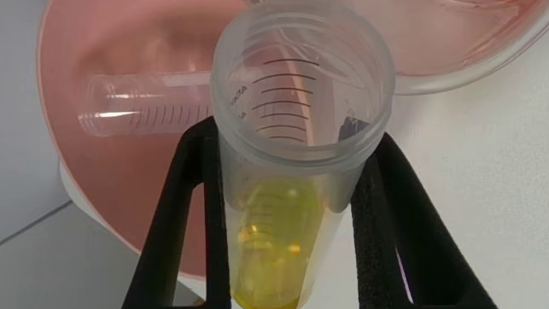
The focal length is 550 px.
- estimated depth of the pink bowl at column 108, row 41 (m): 0.272
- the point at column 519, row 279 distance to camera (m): 0.262
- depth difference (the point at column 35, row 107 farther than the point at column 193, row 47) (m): 0.073
